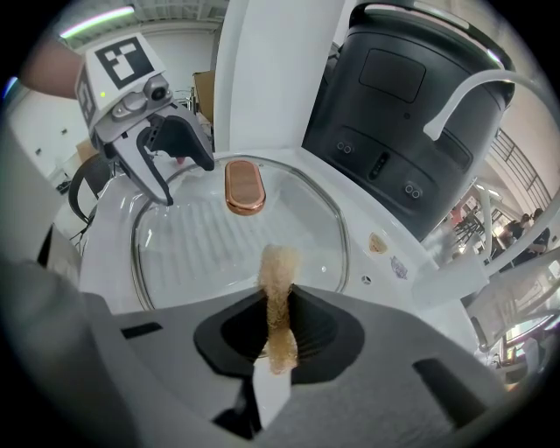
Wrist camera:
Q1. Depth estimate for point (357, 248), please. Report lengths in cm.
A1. 19.5 cm.

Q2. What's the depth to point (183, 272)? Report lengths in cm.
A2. 13.4 cm.

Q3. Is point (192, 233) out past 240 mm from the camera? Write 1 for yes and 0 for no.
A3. 0

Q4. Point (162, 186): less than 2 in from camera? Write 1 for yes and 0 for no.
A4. 0

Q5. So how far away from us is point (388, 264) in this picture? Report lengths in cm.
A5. 18.0 cm.

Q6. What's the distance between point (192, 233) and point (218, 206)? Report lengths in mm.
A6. 69 mm.

